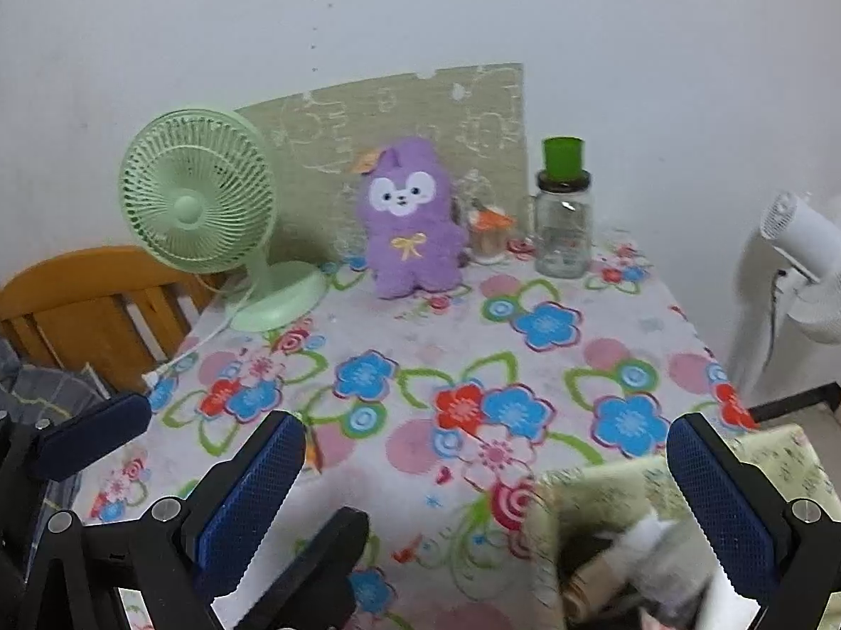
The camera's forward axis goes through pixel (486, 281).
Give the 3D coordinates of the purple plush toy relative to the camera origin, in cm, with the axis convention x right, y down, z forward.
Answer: (-9.0, -6.0, 56.5)
